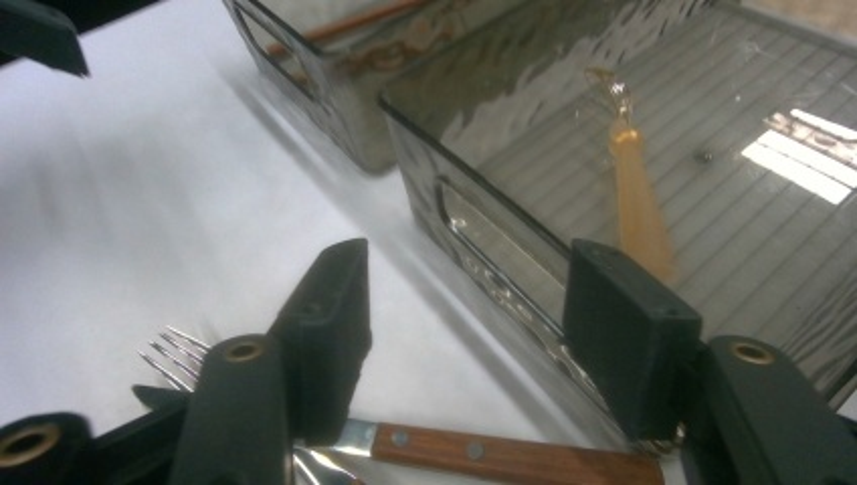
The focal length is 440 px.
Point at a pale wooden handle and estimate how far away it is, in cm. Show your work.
Location: (643, 237)
Edges: (619, 208), (656, 198)
Size in pixels = √((656 - 619)² + (208 - 198)²) = 38 px
Real size ≈ 1.8 cm
Depth = focal length × real size / size in pixels = 440 × 1.8 / 38 = 20.8 cm
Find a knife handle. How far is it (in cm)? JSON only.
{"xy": [504, 459], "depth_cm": 15.0}
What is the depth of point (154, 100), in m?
0.303
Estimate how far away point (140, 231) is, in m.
0.241
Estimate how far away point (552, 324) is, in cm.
15.0
